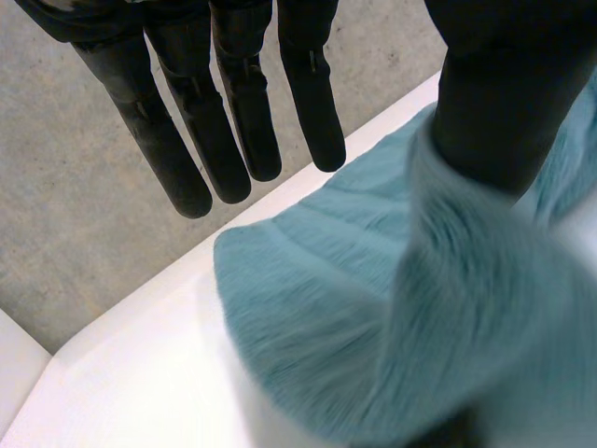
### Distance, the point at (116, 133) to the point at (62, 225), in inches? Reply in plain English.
Around 6.4 inches, point to point.

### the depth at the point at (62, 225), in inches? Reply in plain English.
21.7 inches, roughly.

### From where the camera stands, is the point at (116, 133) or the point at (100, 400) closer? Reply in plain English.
That would be the point at (100, 400).

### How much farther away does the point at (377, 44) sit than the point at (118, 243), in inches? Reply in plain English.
Roughly 4.1 inches.

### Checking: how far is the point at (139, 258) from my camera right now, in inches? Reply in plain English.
It's about 23.4 inches away.

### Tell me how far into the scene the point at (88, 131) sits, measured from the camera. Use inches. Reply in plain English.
Approximately 21.4 inches.

